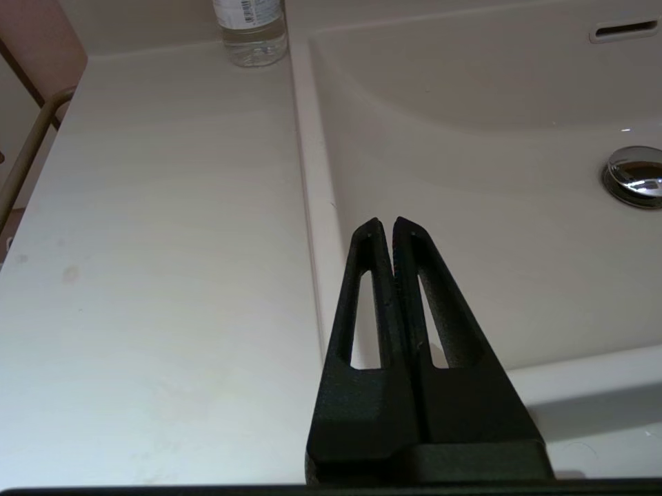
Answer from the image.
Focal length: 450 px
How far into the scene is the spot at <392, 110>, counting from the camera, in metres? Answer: Estimated at 0.422 metres.
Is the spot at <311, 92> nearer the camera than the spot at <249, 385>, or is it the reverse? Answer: The spot at <249, 385> is nearer the lens.
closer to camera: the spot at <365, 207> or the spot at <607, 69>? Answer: Pretty sure it's the spot at <365, 207>.
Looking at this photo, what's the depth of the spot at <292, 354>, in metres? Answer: It's 0.263 metres away.
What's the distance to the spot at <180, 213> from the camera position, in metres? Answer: Somewhere near 0.342 metres.
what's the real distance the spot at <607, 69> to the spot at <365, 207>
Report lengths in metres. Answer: That's roughly 0.290 metres.
